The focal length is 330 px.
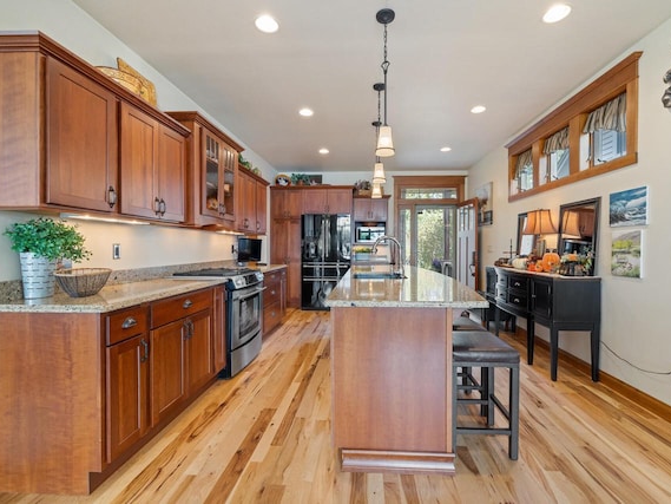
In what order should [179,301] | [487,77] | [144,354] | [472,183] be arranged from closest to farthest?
[144,354] < [179,301] < [487,77] < [472,183]

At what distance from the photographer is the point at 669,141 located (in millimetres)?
2180

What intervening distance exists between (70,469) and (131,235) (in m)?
1.54

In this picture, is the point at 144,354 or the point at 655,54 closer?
the point at 144,354

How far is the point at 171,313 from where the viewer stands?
2132 millimetres

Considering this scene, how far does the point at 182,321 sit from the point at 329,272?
3878 millimetres

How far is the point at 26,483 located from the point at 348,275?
2.21m

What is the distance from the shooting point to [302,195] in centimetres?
626

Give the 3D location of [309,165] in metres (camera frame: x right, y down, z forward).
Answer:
(-0.48, -1.63, 6.30)

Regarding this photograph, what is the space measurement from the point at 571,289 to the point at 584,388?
808 millimetres

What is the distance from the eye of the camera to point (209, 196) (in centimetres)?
317

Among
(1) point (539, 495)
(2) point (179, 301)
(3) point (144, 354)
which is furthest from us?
(2) point (179, 301)

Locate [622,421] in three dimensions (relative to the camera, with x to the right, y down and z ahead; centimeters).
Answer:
(191, 113, 213)

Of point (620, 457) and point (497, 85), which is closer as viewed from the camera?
point (620, 457)

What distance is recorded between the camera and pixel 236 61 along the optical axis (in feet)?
9.08

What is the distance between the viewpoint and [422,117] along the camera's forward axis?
12.7 ft

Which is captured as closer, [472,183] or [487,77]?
[487,77]

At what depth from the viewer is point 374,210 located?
6339 mm

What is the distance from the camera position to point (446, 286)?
2.09 meters

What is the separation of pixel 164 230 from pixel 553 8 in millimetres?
3337

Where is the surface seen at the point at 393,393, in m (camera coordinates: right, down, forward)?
(0.30, 0.73, 1.70)

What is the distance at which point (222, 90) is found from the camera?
3.29 metres

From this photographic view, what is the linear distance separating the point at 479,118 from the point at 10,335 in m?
4.45
